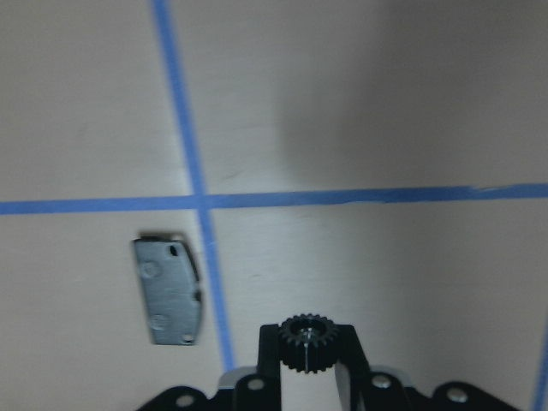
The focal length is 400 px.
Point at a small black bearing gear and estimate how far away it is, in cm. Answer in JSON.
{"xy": [309, 336], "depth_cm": 15.2}
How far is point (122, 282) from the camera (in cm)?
29.8
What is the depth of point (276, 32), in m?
0.226
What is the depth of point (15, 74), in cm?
24.7
